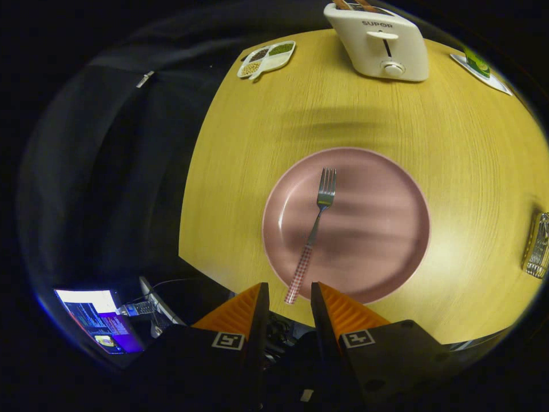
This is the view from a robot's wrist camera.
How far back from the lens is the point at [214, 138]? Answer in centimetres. approximately 39.5 cm
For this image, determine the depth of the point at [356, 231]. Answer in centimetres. approximately 20.5 cm
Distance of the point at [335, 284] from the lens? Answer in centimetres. approximately 20.7 cm
